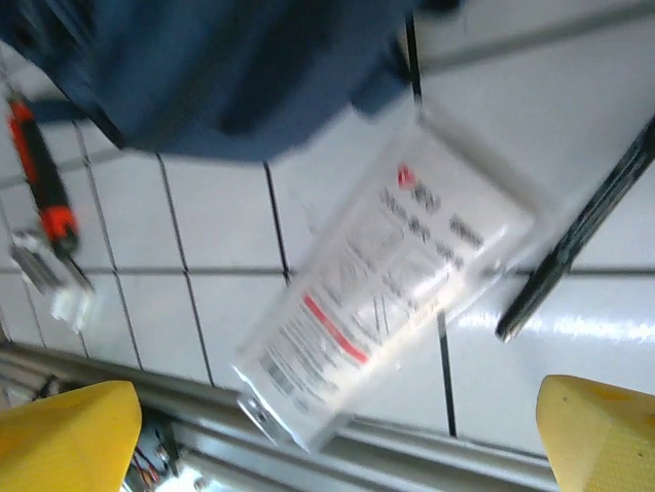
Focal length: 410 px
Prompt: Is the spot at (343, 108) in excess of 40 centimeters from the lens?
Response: No.

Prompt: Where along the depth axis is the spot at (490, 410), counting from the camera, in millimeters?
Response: 215 millimeters.

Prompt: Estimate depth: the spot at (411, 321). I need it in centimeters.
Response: 22.7 centimeters.

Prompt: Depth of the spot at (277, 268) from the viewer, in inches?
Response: 10.6 inches.

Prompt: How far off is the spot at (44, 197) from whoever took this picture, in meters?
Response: 0.375 meters.

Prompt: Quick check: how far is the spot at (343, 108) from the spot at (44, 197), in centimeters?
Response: 32.4 centimeters.

